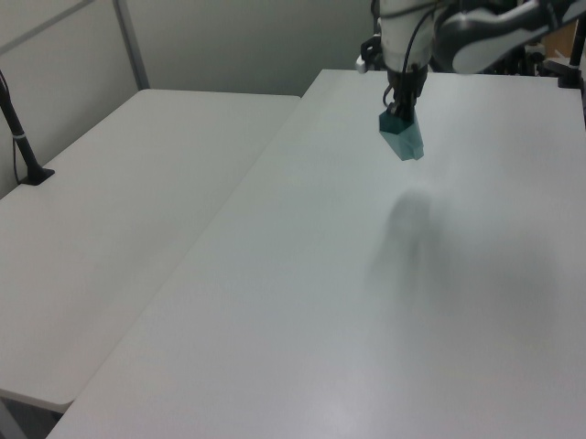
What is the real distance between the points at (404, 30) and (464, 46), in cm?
11.6
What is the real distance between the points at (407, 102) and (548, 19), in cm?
34.0
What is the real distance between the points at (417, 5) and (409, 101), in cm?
26.0
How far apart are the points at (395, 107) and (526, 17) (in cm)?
31.7
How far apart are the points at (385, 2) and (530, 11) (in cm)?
21.8
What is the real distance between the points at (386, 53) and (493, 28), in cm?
20.9
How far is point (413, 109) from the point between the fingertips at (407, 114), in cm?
2.4
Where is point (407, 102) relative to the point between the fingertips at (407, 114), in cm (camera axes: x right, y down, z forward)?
-1.3, -1.2, -6.6
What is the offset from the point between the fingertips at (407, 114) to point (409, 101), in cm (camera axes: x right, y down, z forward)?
-1.2, -1.3, -7.5
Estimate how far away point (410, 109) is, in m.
1.140
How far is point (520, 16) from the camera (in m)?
0.815
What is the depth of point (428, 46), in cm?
96.6
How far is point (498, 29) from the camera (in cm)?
82.5
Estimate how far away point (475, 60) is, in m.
0.853
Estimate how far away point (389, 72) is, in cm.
104.3
